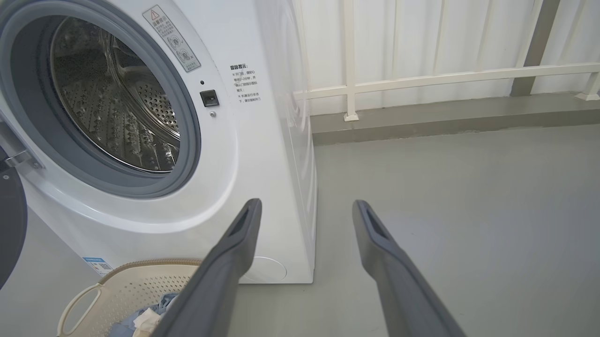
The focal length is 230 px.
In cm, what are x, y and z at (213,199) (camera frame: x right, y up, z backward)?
(-15.3, -5.6, -40.6)

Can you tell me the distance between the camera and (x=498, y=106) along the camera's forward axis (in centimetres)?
101.1

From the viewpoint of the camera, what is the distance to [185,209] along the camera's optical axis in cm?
42.8

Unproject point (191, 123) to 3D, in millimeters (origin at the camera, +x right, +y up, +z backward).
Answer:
(-154, 64, -325)

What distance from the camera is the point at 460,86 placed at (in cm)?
108.5

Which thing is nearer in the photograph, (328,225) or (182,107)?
(182,107)

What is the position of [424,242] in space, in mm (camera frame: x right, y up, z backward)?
(310, -185, -571)

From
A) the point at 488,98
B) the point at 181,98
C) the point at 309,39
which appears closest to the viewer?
the point at 181,98

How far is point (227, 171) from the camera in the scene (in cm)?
36.7

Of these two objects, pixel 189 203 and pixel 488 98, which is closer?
pixel 189 203

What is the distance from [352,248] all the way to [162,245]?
1.431ft

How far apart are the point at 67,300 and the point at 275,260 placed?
0.609 meters

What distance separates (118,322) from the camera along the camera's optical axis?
0.466 metres

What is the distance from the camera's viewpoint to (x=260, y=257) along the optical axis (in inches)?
18.22

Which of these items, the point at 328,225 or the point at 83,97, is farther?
the point at 328,225

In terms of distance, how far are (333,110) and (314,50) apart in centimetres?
28.5

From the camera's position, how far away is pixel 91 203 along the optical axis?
44.2 cm

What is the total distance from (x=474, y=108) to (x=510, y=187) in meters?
0.517

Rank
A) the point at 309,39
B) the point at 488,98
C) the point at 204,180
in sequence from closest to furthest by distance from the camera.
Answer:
the point at 204,180, the point at 309,39, the point at 488,98

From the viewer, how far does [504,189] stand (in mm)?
673

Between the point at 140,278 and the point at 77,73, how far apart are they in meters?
0.447

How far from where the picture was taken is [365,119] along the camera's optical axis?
3.530ft

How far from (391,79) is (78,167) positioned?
109.3 centimetres
